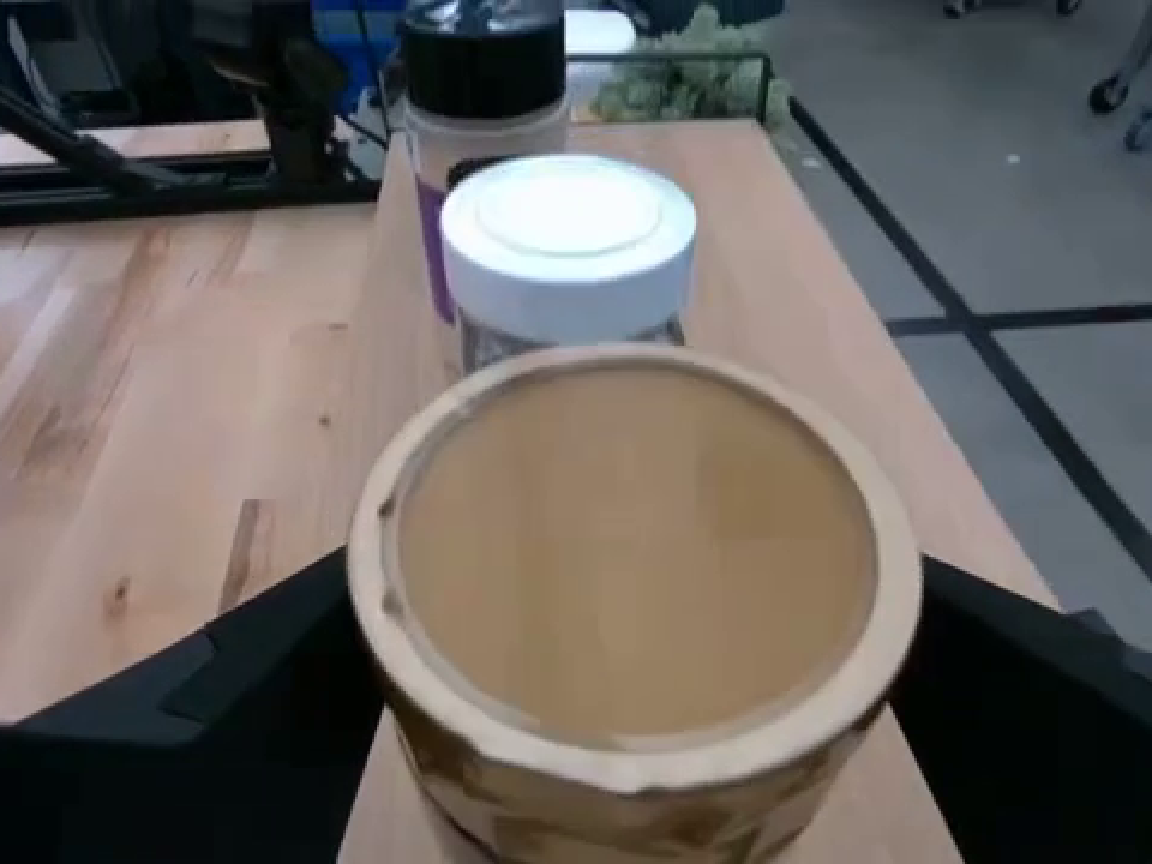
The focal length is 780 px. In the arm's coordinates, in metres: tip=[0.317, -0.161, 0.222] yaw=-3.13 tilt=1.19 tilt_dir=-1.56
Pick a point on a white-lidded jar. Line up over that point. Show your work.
White-lidded jar: at (567, 226)
Where the gripper would land: (637, 568)
Offset right in the picture ≈ -0.009 m
Offset up in the picture ≈ 0.053 m
Picture right, in the arm's axes = (cos(yaw), sin(yaw)) = (cos(-3.13), sin(-3.13)) = (-1.000, -0.012)
Picture up, in the arm's axes = (-sin(yaw), cos(yaw)) = (0.012, -1.000)
Move = offset right × picture right + offset up × picture up = -0.009 × (-1.000, -0.012) + 0.053 × (0.012, -1.000) = (0.010, -0.053) m
Target = tip + move = (0.317, -0.161) + (0.010, -0.053) = (0.327, -0.214) m
Length of the move = √(0.010² + (-0.053)²) = 0.054 m
Lined up before moving (within 0.02 m)? 0.054 ≥ 0.02, so no
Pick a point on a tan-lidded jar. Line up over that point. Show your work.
Tan-lidded jar: at (637, 567)
Where the gripper would land: (637, 568)
Offset right in the picture ≈ -0.001 m
Offset up in the picture ≈ -0.010 m
Picture right, in the arm's axes = (cos(yaw), sin(yaw)) = (cos(-3.13), sin(-3.13)) = (-1.000, -0.012)
Picture up, in the arm's axes = (-sin(yaw), cos(yaw)) = (0.012, -1.000)
Move = offset right × picture right + offset up × picture up = -0.001 × (-1.000, -0.012) + (-0.010) × (0.012, -1.000) = (0.001, 0.010) m
Target = tip + move = (0.317, -0.161) + (0.001, 0.010) = (0.318, -0.151) m
Length of the move = √(0.001² + 0.010²) = 0.010 m
Lined up before moving (within 0.02 m)? 0.010 < 0.02, so yes
